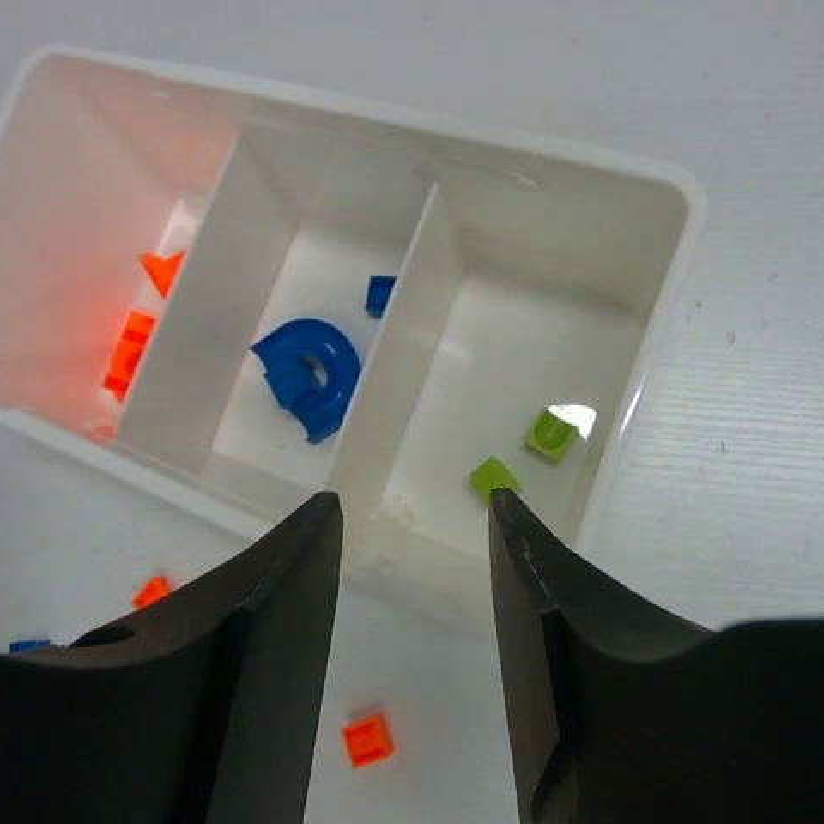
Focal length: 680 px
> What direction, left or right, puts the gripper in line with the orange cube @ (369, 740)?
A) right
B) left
B) left
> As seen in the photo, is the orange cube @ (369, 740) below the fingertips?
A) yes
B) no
A) yes
